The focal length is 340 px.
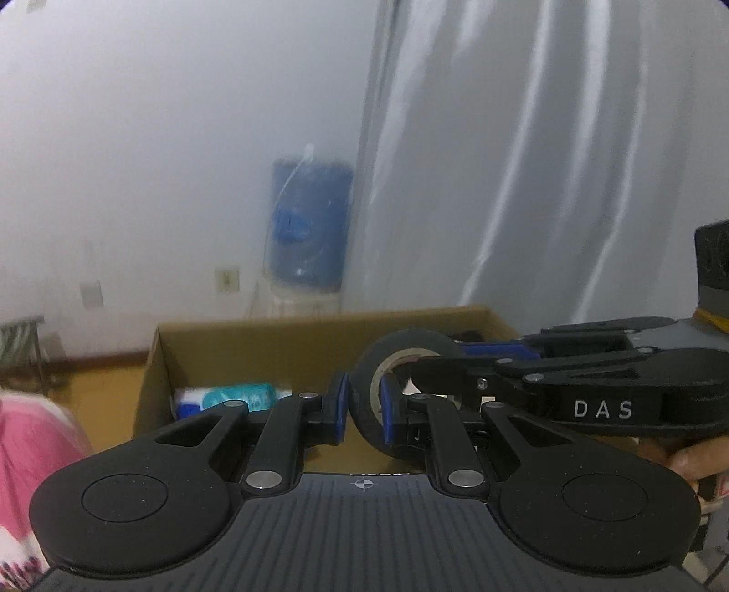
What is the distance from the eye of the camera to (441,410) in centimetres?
9.1

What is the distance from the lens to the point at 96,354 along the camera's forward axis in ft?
2.962

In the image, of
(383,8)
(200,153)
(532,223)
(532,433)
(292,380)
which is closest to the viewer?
(532,433)

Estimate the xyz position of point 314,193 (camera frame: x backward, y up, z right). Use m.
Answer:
(-0.825, 0.268, -0.135)

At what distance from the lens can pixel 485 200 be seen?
0.428 m

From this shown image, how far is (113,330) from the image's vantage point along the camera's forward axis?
0.902 metres

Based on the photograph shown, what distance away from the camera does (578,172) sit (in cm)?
34.4

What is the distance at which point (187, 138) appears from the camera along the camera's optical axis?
745mm

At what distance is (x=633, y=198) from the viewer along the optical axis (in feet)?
1.074

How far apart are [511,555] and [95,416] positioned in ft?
4.025

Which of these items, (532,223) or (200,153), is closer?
(532,223)

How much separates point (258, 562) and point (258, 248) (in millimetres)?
1013

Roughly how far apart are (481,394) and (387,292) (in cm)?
54.5

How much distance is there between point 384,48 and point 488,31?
35.0 centimetres

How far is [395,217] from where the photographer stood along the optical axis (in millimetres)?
623

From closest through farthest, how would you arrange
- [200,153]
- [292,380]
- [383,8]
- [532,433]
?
1. [532,433]
2. [292,380]
3. [383,8]
4. [200,153]

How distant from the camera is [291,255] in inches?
35.29

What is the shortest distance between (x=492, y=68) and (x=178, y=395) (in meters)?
0.524

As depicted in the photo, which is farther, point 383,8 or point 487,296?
point 383,8

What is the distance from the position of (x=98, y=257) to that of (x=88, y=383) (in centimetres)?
47.2

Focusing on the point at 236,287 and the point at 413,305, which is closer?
the point at 413,305

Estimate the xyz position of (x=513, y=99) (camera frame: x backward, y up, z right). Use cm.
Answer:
(-36.0, 26.0, 18.8)

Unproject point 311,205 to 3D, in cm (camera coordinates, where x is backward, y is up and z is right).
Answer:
(-83.6, 24.1, -14.4)
